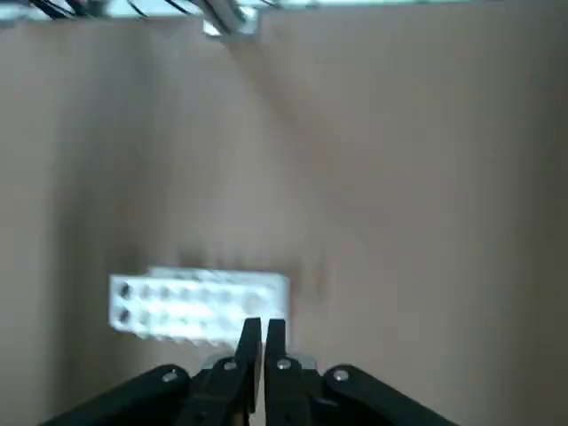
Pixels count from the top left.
What distance separates point (x=318, y=209) from the camera? Answer in a sentence. -> It's about 50.3 cm away.
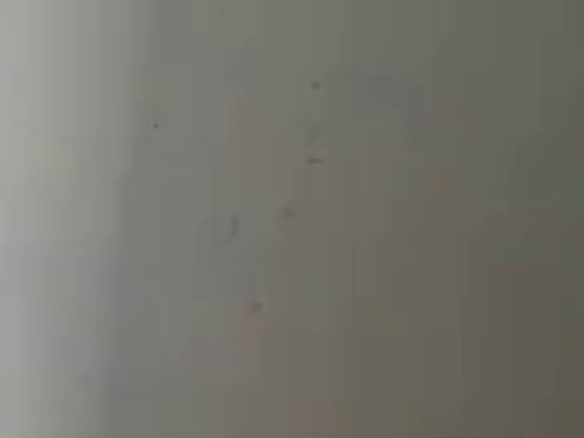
What distance separates point (x=497, y=189) from the camera? Answer in a sentence. -> It's about 62.6 cm away.
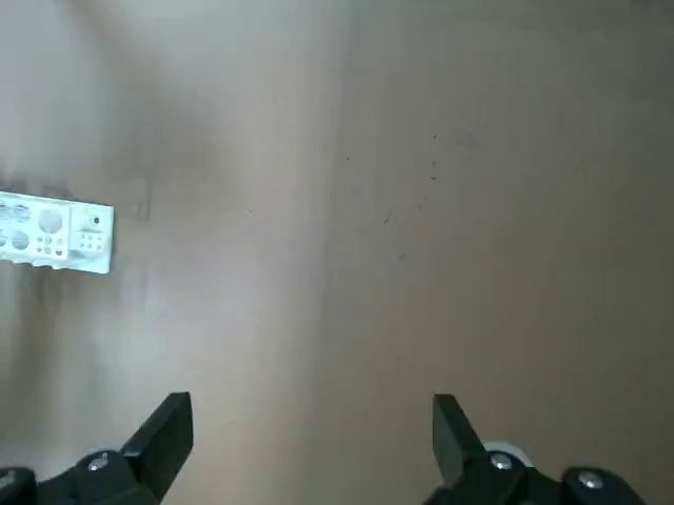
What distance separates point (x=582, y=196) from the camera? Answer in a sentence. -> It's about 55.5 cm away.
